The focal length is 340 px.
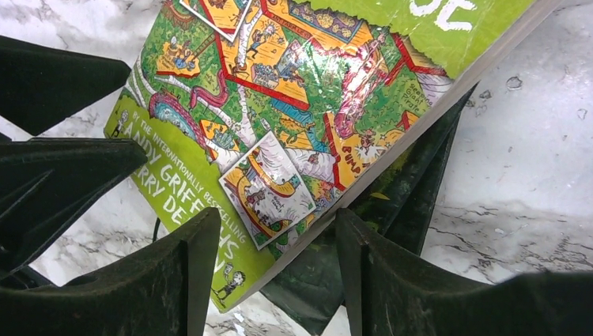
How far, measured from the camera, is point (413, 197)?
6.29 inches

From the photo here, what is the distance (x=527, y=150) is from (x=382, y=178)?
0.067 metres

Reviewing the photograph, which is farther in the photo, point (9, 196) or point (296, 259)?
point (296, 259)

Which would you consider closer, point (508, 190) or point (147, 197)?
point (508, 190)

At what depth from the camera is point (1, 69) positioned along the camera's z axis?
174 millimetres

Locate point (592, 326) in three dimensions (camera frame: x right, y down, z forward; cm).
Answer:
(2.7, 1.4, 3.1)

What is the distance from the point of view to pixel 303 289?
0.180 meters

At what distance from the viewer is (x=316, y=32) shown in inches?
4.99

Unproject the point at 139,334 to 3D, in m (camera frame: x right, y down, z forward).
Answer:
(-0.032, 0.034, 0.068)

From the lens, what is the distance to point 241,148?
0.493 feet

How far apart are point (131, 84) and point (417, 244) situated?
16.9 centimetres

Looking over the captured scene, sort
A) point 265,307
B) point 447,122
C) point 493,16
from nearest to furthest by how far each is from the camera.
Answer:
point 493,16 < point 447,122 < point 265,307

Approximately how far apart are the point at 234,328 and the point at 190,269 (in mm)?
176

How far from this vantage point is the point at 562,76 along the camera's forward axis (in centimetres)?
14.4

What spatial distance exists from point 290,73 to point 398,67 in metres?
0.042

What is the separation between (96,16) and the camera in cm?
26.5

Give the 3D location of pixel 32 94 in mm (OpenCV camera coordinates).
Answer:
(-149, -41, 188)

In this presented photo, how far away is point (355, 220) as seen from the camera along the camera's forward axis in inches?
4.79

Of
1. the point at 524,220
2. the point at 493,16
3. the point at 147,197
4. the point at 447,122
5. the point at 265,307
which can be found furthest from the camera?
the point at 265,307

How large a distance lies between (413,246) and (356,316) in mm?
75

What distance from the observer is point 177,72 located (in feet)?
0.540
